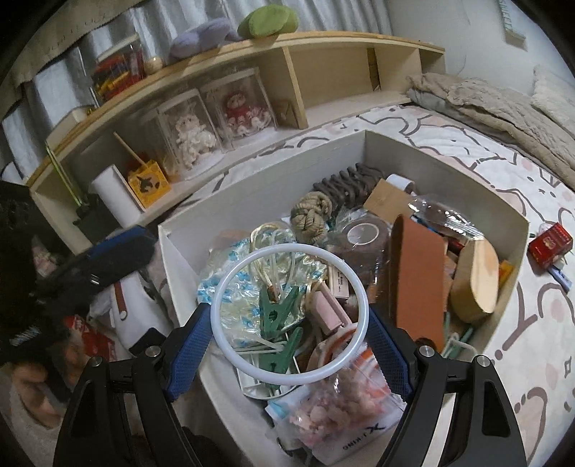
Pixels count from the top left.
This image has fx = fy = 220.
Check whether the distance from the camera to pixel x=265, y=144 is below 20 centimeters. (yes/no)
no
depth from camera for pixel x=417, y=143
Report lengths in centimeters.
46.3 centimeters
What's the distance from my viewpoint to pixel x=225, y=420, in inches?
3.4 inches
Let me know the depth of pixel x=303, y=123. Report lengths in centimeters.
53.2 centimeters
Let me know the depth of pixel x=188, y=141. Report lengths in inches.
18.6 inches
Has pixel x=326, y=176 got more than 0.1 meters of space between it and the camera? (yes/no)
yes
